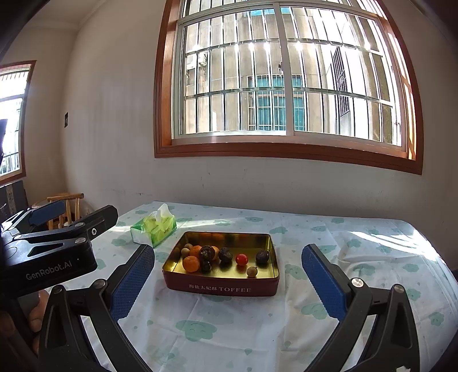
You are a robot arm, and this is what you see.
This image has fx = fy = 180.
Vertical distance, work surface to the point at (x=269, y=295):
0.000 m
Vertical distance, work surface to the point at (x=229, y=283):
0.038 m
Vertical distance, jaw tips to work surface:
0.211 m
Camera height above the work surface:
0.284 m
